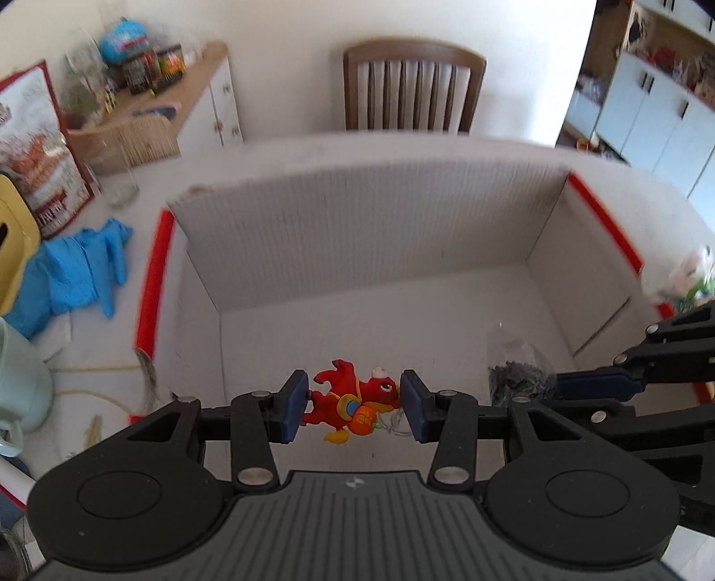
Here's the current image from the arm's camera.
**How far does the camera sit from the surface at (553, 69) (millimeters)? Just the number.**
888

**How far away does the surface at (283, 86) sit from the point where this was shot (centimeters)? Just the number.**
88.2

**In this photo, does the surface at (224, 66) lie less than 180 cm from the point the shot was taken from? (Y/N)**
Y

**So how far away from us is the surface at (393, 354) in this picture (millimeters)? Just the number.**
235

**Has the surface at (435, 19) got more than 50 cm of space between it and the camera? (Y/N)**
Y

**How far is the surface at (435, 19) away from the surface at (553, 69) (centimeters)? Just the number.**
53.3

